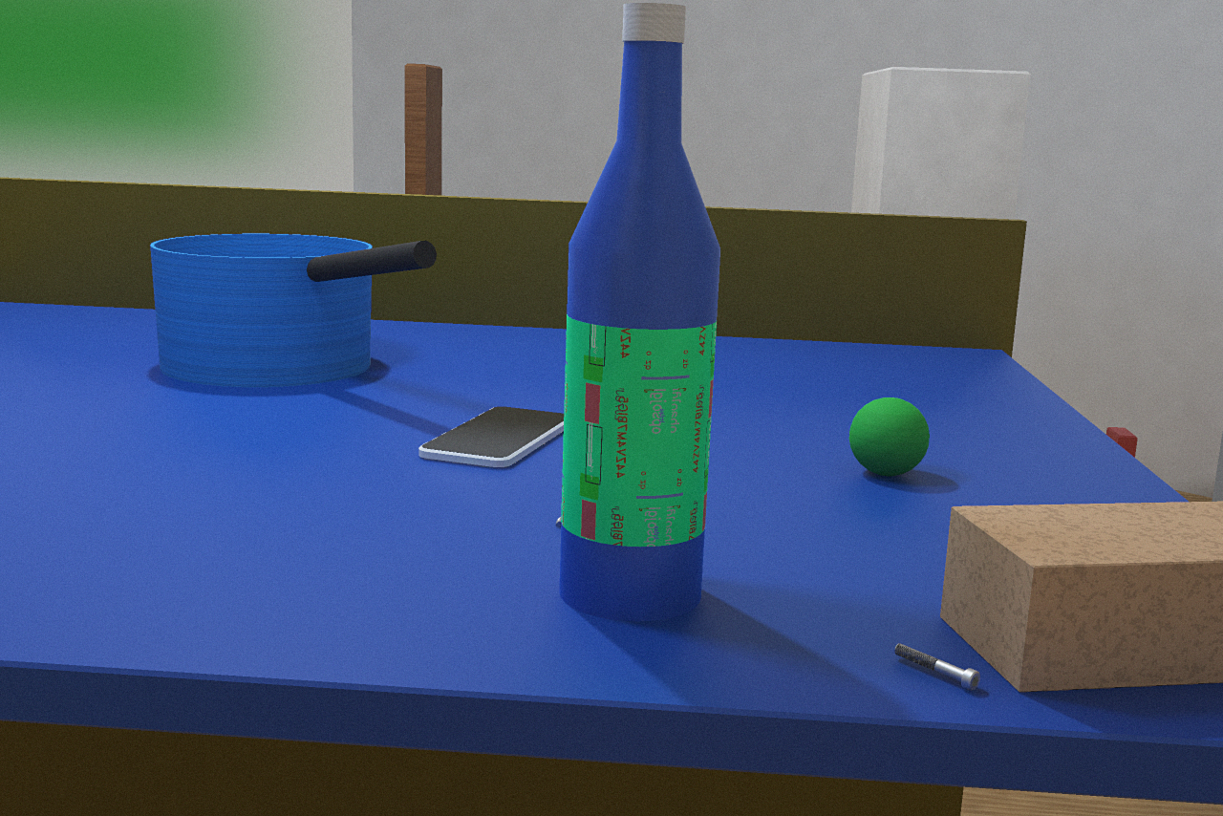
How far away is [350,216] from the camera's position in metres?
1.450

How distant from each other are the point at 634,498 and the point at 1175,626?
0.258 m

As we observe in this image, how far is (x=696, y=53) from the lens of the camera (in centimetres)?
464.9

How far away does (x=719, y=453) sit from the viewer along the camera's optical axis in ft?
3.140

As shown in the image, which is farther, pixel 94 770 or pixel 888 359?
pixel 94 770

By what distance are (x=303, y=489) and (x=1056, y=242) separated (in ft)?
11.311

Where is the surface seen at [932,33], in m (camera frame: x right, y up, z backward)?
(1.022, 1.193, -4.021)

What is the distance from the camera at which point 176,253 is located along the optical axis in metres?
1.100

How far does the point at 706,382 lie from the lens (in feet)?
2.067

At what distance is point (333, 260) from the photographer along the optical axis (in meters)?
1.073

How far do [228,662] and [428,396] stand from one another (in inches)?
21.51

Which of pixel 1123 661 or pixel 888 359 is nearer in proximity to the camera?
pixel 1123 661

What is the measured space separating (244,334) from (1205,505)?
780mm

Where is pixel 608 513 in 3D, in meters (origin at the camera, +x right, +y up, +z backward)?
(-0.002, -0.053, -0.628)

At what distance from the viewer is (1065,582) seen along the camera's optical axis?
22.24 inches

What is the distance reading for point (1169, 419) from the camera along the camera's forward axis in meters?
3.708

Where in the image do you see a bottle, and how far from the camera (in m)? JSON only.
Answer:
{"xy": [640, 353], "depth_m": 0.607}

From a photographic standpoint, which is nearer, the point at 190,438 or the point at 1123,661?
the point at 1123,661

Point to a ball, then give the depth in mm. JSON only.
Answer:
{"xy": [889, 437], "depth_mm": 883}
